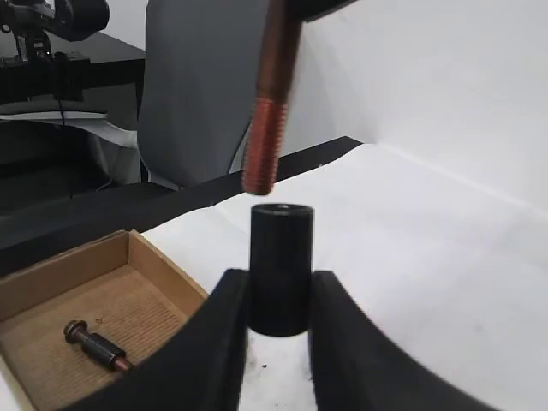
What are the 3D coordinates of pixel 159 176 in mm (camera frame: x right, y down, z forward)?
(-333, -30, 1226)

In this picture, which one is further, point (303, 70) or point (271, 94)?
point (303, 70)

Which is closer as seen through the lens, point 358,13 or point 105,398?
point 105,398

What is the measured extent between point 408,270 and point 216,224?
0.24 m

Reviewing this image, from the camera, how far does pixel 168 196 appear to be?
600mm

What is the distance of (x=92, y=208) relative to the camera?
1107 mm

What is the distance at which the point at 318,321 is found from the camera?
100 millimetres

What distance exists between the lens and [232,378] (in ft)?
0.28

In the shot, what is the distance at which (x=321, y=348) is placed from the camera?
0.314ft

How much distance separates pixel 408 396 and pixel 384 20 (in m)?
0.76

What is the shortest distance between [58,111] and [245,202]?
74.2 cm

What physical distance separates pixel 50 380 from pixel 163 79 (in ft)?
2.82

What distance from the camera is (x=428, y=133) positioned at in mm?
733

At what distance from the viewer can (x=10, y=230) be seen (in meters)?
1.01

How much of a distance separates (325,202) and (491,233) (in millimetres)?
222

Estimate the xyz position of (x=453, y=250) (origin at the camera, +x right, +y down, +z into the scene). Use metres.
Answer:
(0.222, 0.079, 0.530)

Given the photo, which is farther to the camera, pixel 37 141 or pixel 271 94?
pixel 37 141

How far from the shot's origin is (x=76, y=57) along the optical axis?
3.873 feet

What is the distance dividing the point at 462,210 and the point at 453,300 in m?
0.21

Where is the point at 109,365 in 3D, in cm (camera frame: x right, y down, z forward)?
(-13.2, 14.2, 34.1)

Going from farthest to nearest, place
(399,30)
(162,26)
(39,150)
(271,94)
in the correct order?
(39,150), (162,26), (399,30), (271,94)

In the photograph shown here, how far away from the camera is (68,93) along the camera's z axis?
1173 millimetres

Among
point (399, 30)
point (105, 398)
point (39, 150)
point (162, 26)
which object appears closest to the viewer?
point (105, 398)
